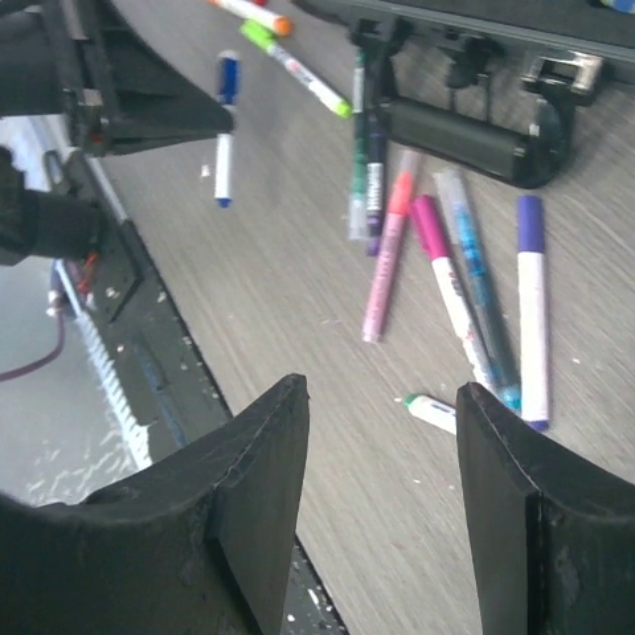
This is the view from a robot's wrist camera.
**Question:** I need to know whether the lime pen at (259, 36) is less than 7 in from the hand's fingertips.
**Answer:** nope

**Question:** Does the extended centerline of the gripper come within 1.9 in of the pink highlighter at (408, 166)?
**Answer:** nope

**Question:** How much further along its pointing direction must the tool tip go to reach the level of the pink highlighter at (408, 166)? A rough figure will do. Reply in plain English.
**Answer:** Ignoring sideways offset, the pink highlighter at (408, 166) is ahead of the fingertips along the approach axis by 8 in.

